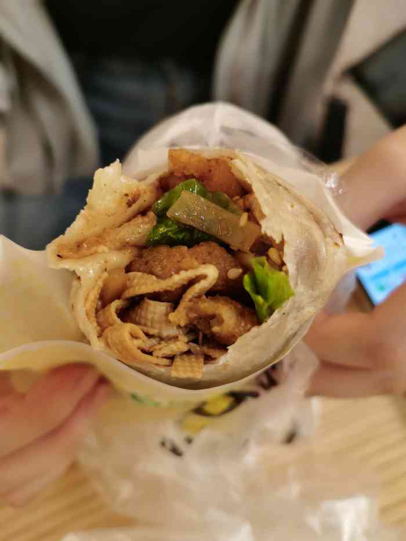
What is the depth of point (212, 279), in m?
0.124
